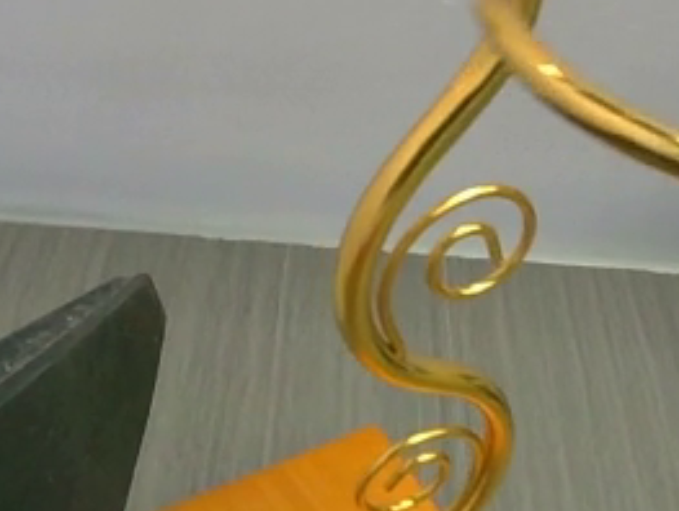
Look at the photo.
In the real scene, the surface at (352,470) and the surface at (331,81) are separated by twenty-four centimetres, point to point.
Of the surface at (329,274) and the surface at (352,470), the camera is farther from the surface at (329,274).
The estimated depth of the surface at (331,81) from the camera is fifty-nine centimetres.
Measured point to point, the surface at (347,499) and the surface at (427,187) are twenty-five centimetres apart.
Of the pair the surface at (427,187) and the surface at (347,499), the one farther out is the surface at (427,187).
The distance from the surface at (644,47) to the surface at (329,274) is twenty-two centimetres.
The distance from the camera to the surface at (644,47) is fifty-seven centimetres.
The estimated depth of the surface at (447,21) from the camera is fifty-six centimetres.
